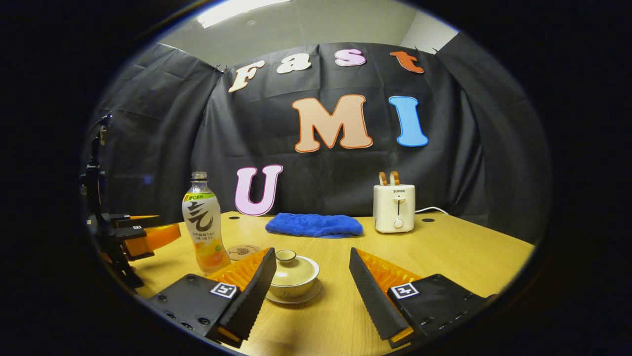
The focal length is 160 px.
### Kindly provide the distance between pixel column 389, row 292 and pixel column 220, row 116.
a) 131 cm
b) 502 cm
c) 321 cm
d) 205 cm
a

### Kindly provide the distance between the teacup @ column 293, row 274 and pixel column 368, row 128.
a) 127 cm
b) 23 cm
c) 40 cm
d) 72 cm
d

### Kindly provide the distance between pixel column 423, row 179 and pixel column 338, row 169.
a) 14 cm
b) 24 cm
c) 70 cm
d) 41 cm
d

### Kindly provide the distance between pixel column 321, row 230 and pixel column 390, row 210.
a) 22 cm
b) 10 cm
a

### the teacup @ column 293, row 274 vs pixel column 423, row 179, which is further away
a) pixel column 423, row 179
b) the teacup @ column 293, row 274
a

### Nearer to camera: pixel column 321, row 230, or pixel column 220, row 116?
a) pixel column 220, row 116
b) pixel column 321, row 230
b

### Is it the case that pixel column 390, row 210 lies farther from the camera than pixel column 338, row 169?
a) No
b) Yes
a

